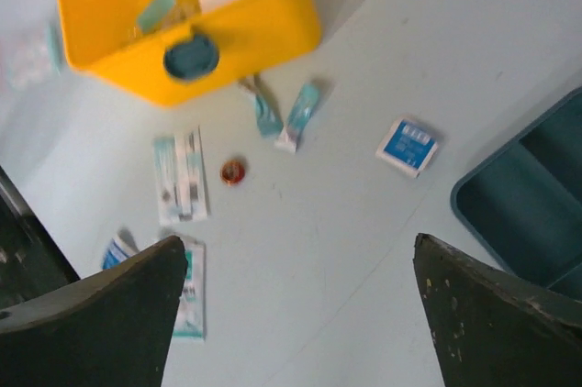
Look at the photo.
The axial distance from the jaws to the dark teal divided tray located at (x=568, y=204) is 12 centimeters.
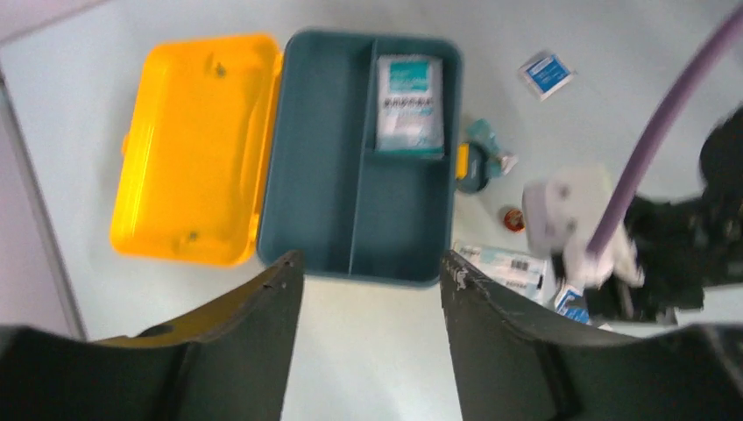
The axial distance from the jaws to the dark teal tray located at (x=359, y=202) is 14 centimeters.
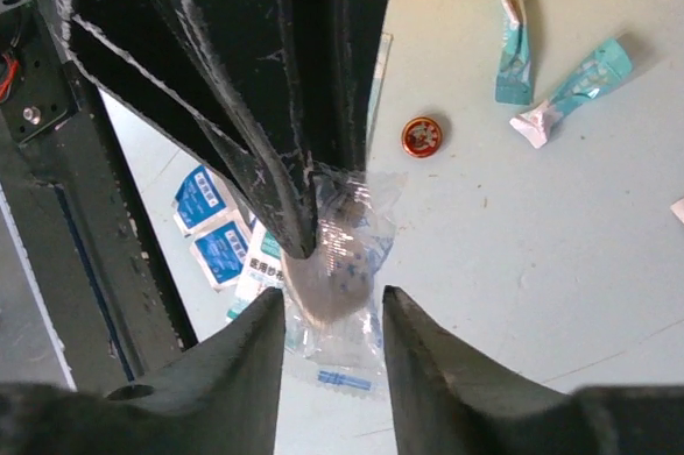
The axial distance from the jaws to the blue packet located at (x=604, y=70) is 17 centimeters.
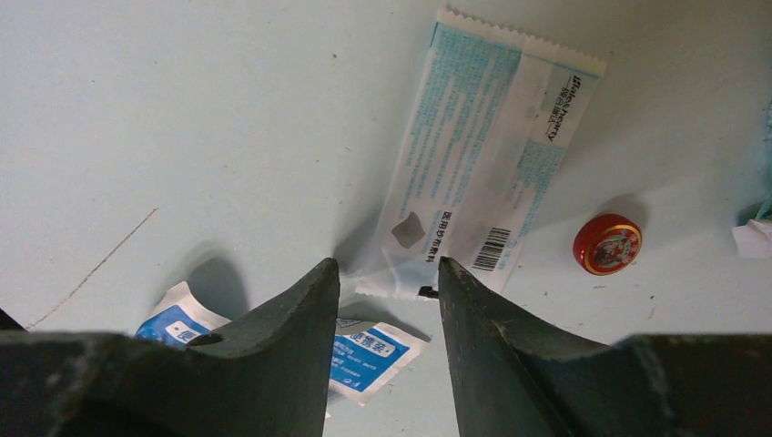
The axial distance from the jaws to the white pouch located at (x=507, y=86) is 3 centimeters.
